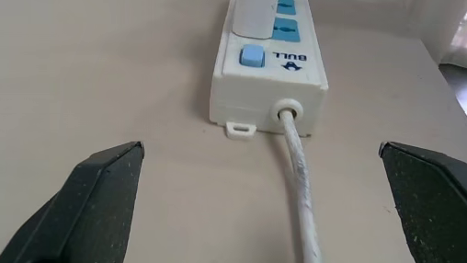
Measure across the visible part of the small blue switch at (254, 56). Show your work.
Physical span: about 1.3 cm
Edge pixels: (240, 56), (264, 56)
Apparent span = 264 - 240 = 24 px
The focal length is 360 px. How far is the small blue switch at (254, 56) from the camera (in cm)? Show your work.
Distance = focal length * physical span / apparent span = 360 * 1.3 / 24 = 19.5 cm
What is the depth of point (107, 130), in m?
0.196
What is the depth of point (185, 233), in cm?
15.2
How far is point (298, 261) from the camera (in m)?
0.146
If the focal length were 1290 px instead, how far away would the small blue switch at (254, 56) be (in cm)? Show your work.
Distance = focal length * physical span / apparent span = 1290 * 1.3 / 24 = 69.9 cm
